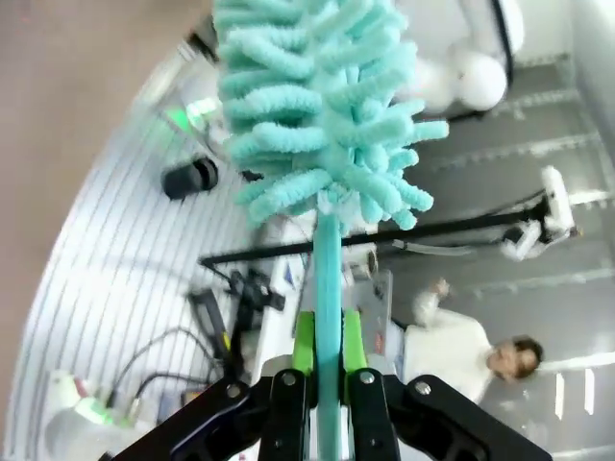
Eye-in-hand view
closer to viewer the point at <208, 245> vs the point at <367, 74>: the point at <367, 74>
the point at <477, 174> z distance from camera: 280.1 centimeters
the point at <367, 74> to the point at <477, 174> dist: 310.4 centimeters
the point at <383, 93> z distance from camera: 10.4 centimeters
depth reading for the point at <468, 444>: 7.3 centimeters
